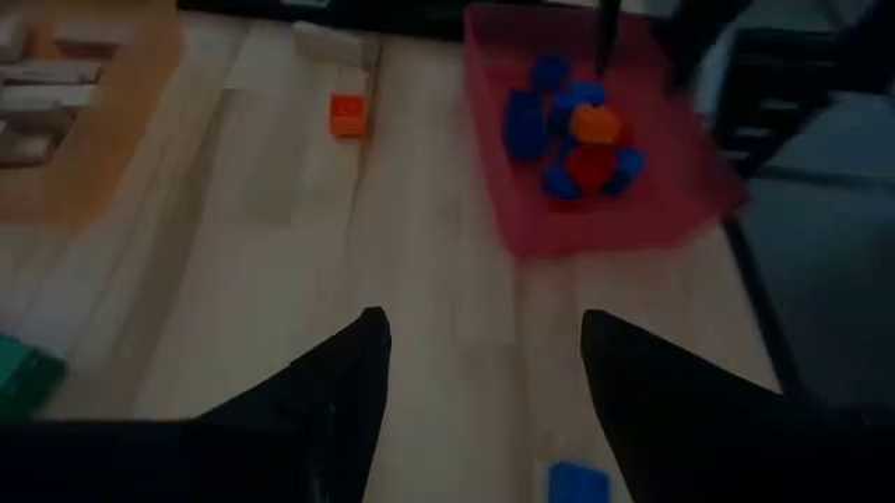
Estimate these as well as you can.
Query: If this photo were rotated 180 degrees, which would then sit nearer the bottom edge, the small blue brick located at <561, 186> or the small blue block located at <551, 69>?
[a] the small blue brick
[b] the small blue block
Result: [b] the small blue block
Query: Measuring the small blue block located at <551, 69>'s sideways offset from the gripper along the camera's left-to-right axis, is it negative or positive?
[a] negative
[b] positive
Result: [b] positive
Query: Reading the camera's view from left to right, is the gripper reached before the small blue block located at <551, 69>?
[a] yes
[b] no
Result: [a] yes
